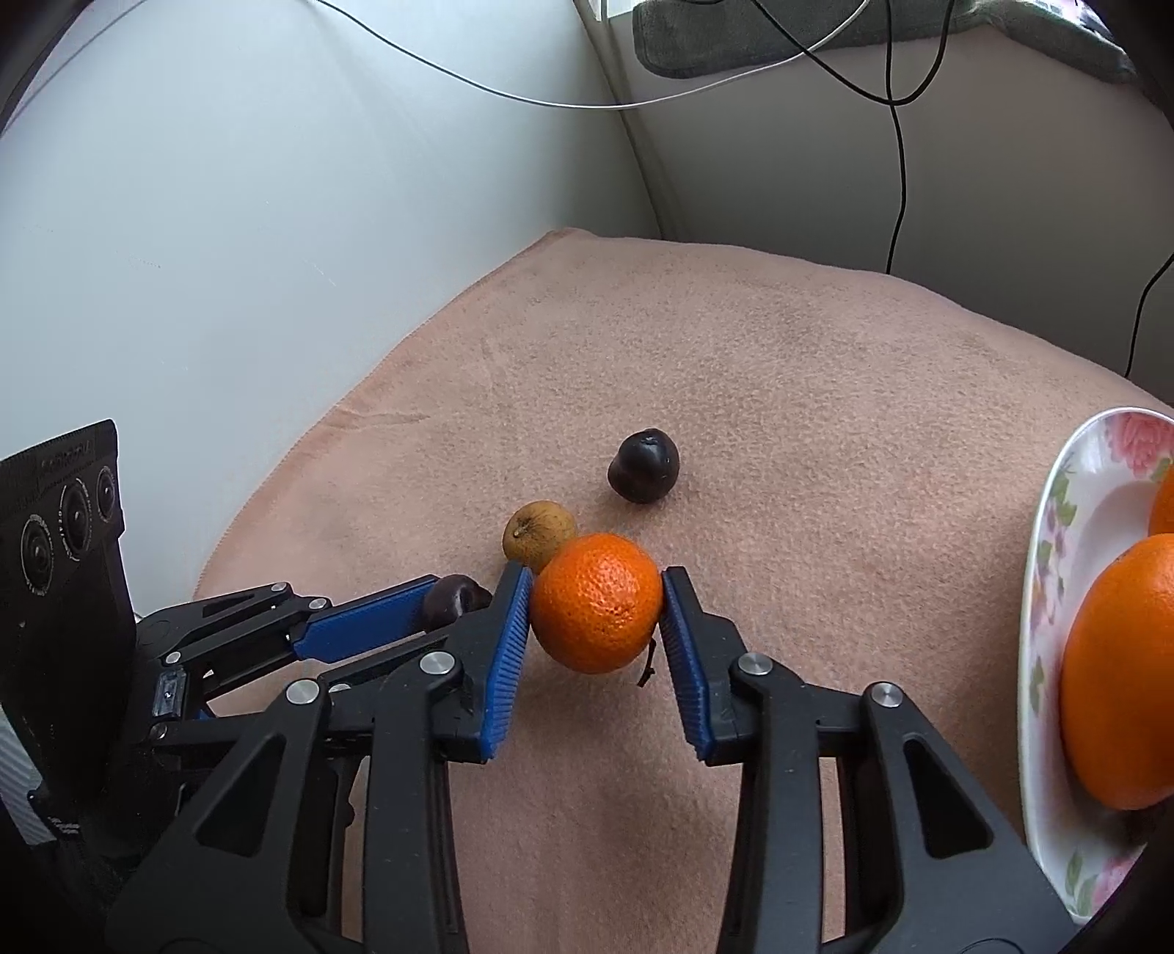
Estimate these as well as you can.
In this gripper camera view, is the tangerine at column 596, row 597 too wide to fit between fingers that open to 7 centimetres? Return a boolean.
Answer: false
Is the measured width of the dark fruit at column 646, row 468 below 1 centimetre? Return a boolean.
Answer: false
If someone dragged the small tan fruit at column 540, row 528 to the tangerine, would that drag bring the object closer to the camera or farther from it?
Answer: closer
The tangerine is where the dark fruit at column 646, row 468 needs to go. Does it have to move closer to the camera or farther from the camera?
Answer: closer
